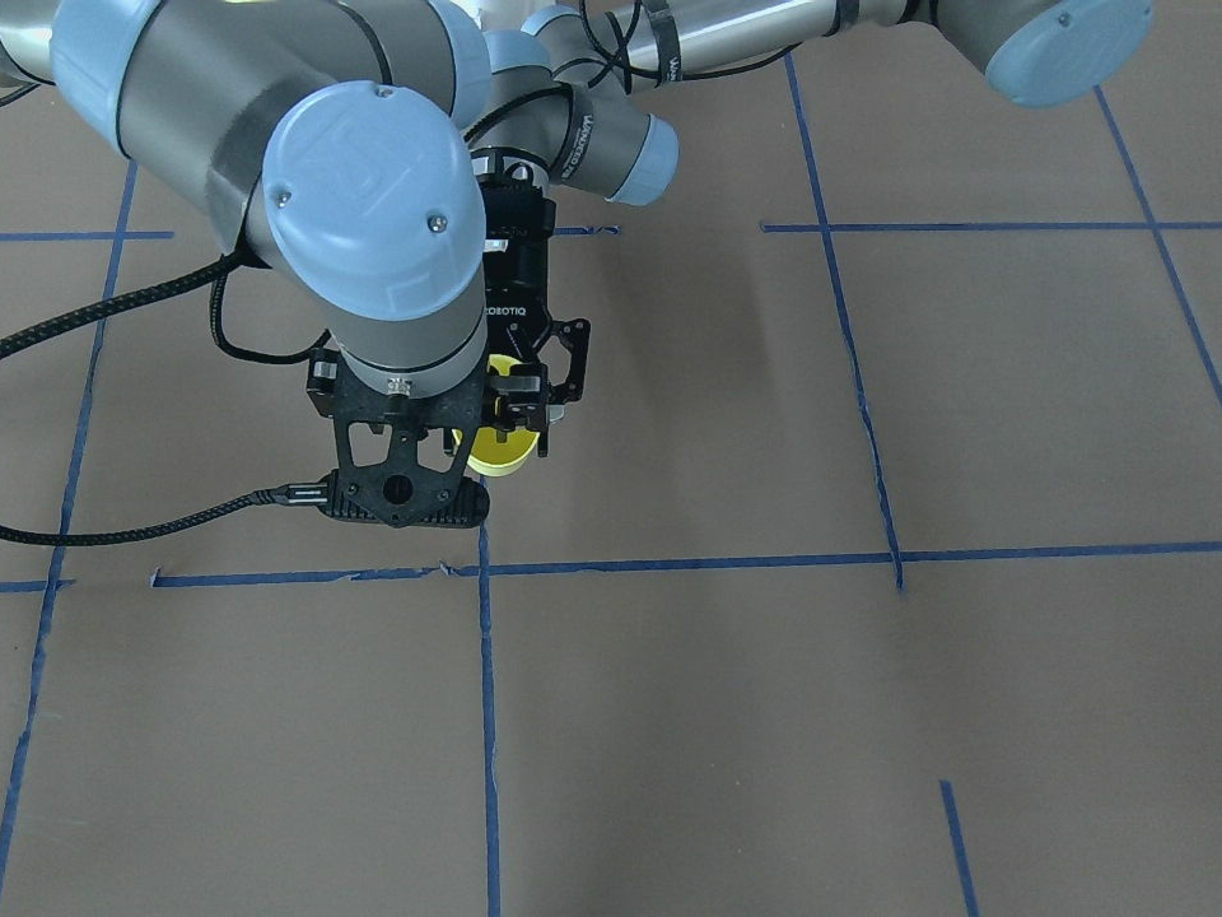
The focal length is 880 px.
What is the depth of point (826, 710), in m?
0.797
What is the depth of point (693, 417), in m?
0.914
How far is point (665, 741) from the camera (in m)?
0.778
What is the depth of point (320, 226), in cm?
29.8
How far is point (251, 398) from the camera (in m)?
0.899
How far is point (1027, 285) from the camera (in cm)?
100.5
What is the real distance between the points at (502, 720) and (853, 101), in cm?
87.2
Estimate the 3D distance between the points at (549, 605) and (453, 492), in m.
0.402
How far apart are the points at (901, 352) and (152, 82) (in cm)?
82.9
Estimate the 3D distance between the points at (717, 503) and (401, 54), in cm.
56.5
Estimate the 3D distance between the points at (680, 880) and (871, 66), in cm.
99.7
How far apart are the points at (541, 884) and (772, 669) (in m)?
0.278
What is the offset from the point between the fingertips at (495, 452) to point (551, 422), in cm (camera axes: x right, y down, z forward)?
4.2, -2.3, -0.4
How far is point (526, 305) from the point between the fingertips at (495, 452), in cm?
11.5
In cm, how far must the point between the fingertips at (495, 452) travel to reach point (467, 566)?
20.3
